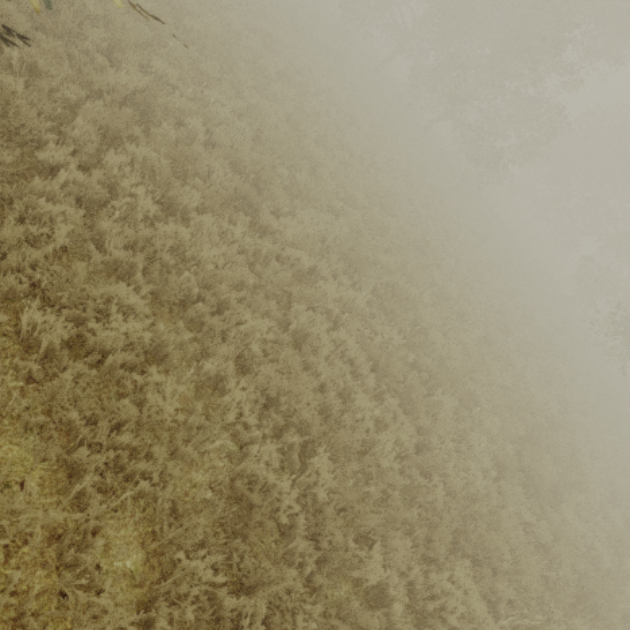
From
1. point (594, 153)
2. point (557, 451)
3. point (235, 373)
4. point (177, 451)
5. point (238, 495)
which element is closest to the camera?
point (177, 451)

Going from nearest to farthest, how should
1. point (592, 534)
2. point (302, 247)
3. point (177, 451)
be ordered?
point (177, 451) → point (302, 247) → point (592, 534)

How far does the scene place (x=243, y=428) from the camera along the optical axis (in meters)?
4.90

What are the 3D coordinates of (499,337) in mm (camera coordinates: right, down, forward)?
(5447, 670, 12784)

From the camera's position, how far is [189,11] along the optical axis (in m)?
11.2

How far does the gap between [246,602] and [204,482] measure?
117 centimetres

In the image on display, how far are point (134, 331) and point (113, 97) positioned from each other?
15.0 feet

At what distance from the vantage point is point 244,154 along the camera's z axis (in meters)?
8.32

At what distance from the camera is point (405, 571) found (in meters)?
5.20

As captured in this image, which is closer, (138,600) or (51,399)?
(138,600)

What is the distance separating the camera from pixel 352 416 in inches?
255

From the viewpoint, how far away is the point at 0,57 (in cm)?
576

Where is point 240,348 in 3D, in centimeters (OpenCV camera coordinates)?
(-100, 45, 584)

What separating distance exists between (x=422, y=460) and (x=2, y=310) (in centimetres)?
624

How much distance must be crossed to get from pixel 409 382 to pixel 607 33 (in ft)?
79.1

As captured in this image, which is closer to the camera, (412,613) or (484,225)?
(412,613)

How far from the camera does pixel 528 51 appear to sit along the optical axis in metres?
19.1

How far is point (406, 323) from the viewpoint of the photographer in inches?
368

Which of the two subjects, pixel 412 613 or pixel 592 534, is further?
pixel 592 534

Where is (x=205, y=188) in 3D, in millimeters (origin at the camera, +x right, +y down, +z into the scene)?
(-1783, -2070, 6990)

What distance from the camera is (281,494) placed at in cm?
478

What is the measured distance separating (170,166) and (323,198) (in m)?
3.77
